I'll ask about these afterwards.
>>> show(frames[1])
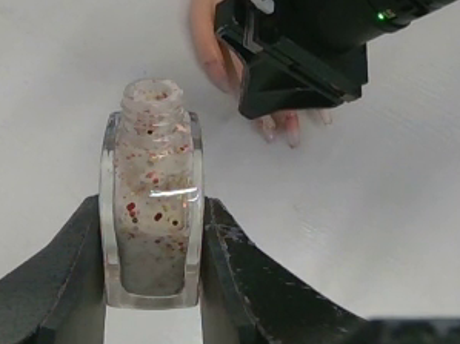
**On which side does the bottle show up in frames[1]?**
left

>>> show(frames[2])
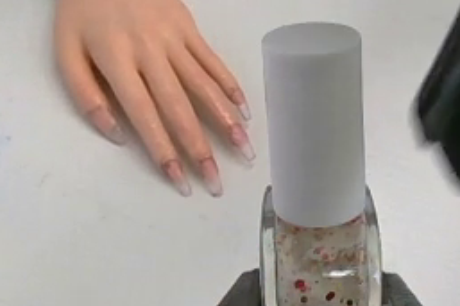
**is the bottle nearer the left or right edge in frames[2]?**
right

